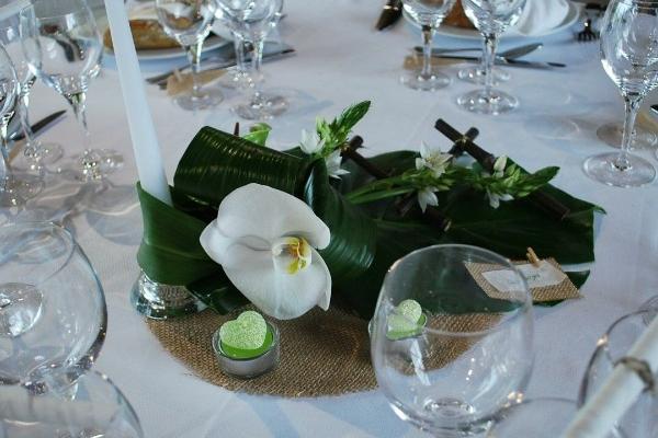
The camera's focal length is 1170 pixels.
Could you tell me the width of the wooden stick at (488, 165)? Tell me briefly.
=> 1.1 cm or so.
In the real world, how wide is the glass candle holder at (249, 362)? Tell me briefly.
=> About 3.9 cm, judging by the image.
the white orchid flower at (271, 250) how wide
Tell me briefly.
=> About 9.1 cm.
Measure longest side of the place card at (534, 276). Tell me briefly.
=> Best guess, 7.2 cm.
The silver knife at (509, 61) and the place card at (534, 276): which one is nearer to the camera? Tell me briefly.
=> Should be the place card.
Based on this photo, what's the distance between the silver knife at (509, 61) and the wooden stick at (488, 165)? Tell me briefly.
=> Roughly 27.7 cm.
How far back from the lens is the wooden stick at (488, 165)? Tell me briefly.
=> 90.5 cm.
